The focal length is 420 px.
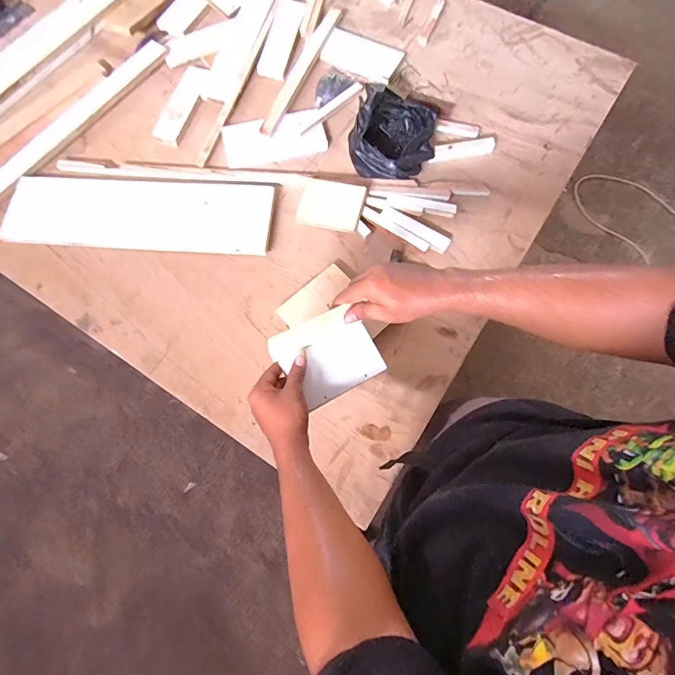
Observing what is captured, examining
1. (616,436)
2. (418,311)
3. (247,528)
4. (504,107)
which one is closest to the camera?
(616,436)

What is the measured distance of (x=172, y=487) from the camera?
1.336 meters

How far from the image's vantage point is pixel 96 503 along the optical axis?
128.2 centimetres

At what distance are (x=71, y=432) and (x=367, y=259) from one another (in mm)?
1158

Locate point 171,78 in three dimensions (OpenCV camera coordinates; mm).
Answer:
(-377, -587, 947)

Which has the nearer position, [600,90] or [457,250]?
[457,250]

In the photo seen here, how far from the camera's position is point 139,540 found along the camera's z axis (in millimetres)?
1276

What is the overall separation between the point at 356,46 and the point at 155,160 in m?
0.530

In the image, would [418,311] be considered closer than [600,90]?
Yes

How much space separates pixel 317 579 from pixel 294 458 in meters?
0.137

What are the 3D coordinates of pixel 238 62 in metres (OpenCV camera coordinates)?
(-0.225, -0.625, 0.949)

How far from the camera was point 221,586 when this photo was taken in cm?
125.3

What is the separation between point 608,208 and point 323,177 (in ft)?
4.268

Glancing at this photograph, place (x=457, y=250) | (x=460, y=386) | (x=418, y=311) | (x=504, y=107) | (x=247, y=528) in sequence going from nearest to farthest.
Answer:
(x=418, y=311), (x=457, y=250), (x=504, y=107), (x=247, y=528), (x=460, y=386)

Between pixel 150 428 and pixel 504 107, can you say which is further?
pixel 150 428

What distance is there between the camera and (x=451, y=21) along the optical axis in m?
1.003

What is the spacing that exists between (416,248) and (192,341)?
0.460 m

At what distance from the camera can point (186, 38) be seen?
0.976m

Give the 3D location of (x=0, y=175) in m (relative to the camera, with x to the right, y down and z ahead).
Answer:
(-0.695, -0.335, 0.864)

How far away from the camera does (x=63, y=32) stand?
968 mm

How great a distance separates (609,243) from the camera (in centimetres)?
157.3

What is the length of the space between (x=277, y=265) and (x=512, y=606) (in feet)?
2.153

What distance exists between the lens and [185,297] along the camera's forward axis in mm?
796
